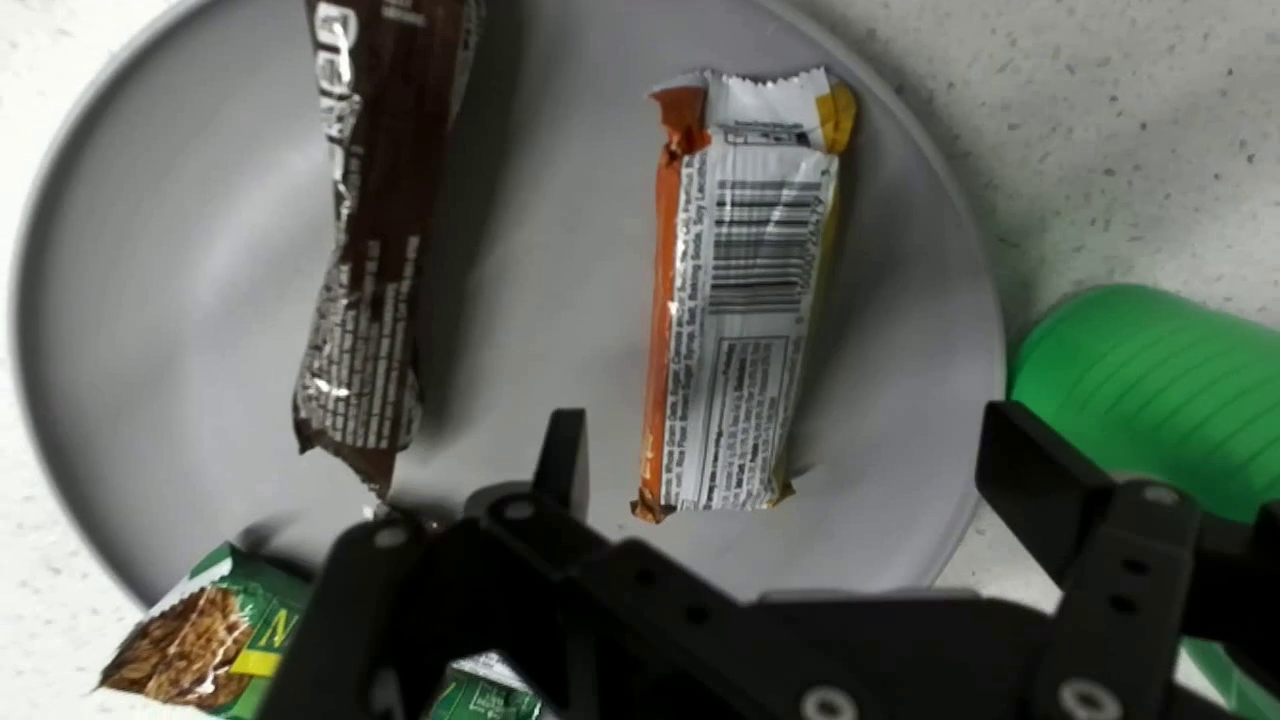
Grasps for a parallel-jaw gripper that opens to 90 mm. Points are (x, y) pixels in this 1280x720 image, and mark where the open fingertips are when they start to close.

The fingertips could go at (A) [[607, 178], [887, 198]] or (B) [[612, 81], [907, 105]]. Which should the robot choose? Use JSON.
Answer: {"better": "A", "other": "slips"}

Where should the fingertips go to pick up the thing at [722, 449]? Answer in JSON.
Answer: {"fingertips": [[618, 297], [845, 341]]}

